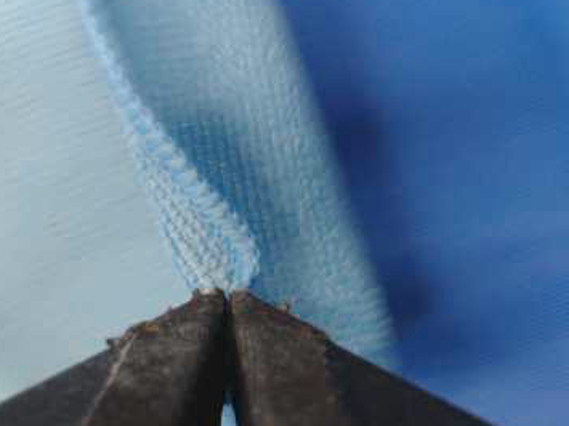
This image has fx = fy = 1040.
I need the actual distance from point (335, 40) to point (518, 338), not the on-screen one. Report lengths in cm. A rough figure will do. Estimated: 6 cm.
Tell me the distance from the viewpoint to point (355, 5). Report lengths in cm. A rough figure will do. About 19 cm.
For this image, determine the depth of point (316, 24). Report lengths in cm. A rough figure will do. 19 cm.
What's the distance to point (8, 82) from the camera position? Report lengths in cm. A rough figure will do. I'd say 18 cm.
